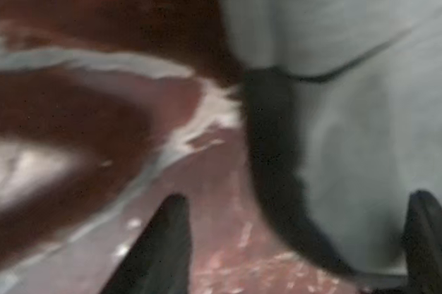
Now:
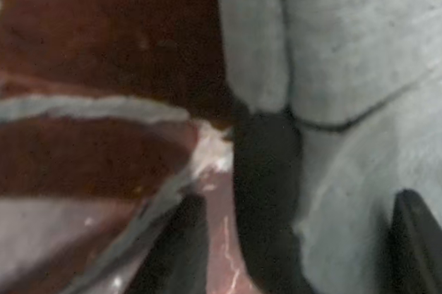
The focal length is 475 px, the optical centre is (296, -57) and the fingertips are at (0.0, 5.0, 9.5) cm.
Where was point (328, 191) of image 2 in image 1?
[322, 139]
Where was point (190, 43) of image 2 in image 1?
[188, 7]
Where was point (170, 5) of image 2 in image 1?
out of view
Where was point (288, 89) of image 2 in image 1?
[277, 50]
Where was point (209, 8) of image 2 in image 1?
out of view
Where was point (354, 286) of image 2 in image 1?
[358, 232]
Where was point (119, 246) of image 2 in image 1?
[136, 188]
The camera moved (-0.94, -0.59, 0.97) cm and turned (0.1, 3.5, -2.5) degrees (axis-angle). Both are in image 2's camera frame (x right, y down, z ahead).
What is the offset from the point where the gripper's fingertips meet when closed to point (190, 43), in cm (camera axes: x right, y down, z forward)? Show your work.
Same point in image 1: (188, 7)
Lens distortion: small
Without the rotation = (188, 7) rotated by (-0.1, -3.5, 2.5) degrees = (154, 3)
Parallax in y = 3 − 43 = -40 px
Pixels from centre = 3 − (-57) = 60 px
Depth = (focal length × move down − pixels from centre × move ahead) / parallax = (475 × (-0.59) − 60 × 0.97) / (-40) = (-280.25 − 58.2) / (-40) = -338.45 / (-40) = 8.5 cm
Right of the camera = (x − centre x) × depth / focal length = (190 − 296) × 8.5 / 475 = -1.9 cm
Down from the camera = (y − centre y) × depth / focal length = (43 − (-57)) × 8.5 / 475 = 1.8 cm
Offset = (right, down, depth) − fingertips = (-1.9, 1.8, 8.5) − (0.0, 5.0, 9.5) = (-1.9, -3.2, -1.0) cm
Between the fingers? no
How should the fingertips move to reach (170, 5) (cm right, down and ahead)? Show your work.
Same point in image 1: out of view, so can't triangulate
Estimated depth ≈ 8.3 cm
Right of the camera = (x − centre x) × depth / focal length = (170 − 296) × 8.3 / 475 = -2.2 cm
Down from the camera = (y − centre y) × depth / focal length = (5 − (-57)) × 8.3 / 475 = 1.1 cm
Offset = (right, down, depth) − fingertips = (-2.2, 1.1, 8.3) − (0.0, 5.0, 9.5) = (-2.2, -3.9, -1.2) cm
Between the fingers? no
